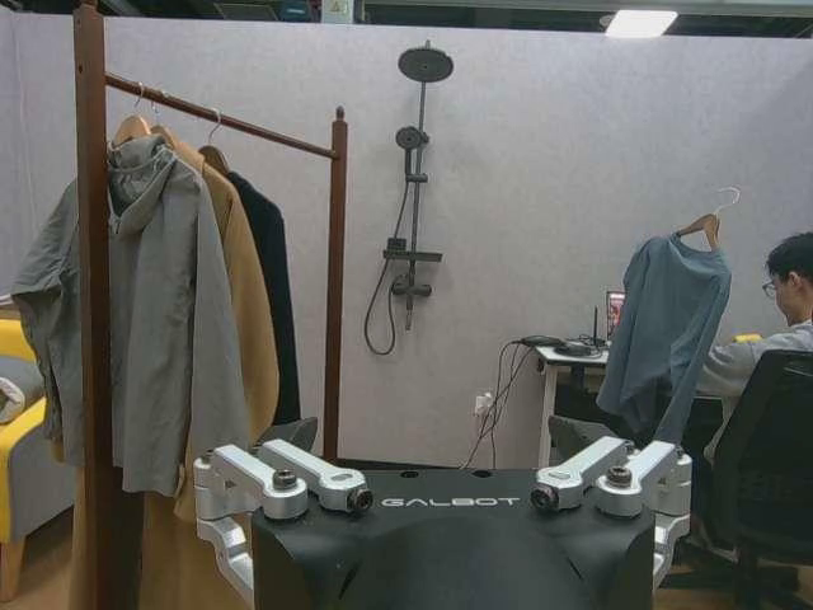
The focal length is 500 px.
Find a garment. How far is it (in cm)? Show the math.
Location: (676, 285)
Endpoints: (630, 426), (689, 248)
Span in pixels = √((689 − 630)² + (426 − 248)²) = 188 px
True span ≈ 55.1 cm
Distance = focal length × true span ÷ span in pixels = 500 × 55.1 ÷ 188 = 146.5 cm
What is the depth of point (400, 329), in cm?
250.5
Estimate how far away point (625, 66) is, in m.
2.318
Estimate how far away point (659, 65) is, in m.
2.308
